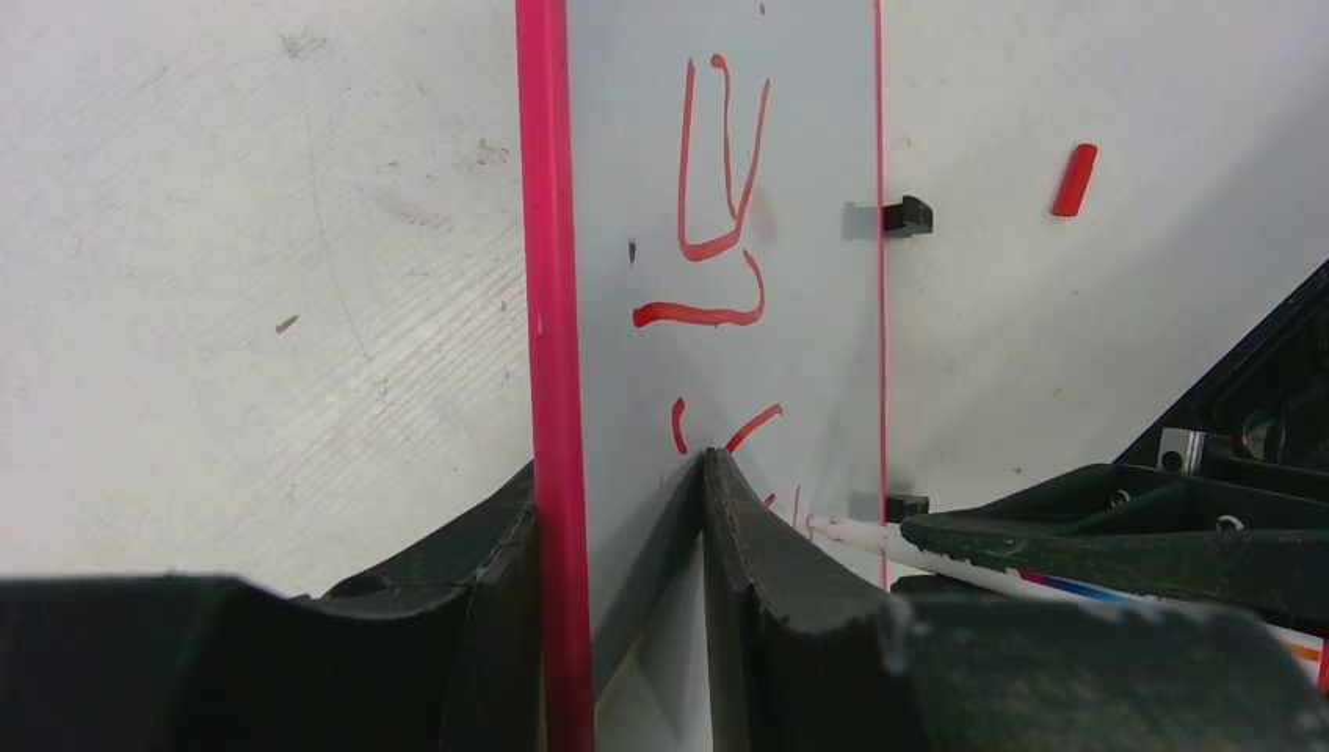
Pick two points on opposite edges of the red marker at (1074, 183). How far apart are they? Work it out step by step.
True size: about 4.0 cm
Opposite edges: (1064, 214), (1087, 145)
Size in the image = sqrt((1087 - 1064)^2 + (214 - 145)^2) = 73 px
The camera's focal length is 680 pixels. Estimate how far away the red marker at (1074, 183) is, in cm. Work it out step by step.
Depth = focal length * true size / size in the image = 680 * 4.0 / 73 = 37.3 cm
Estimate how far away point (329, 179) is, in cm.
31.7
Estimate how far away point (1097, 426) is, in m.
0.39
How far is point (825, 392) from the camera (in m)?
0.24
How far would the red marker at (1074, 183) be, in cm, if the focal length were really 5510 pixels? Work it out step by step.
Depth = focal length * true size / size in the image = 5510 * 4.0 / 73 = 301.9 cm
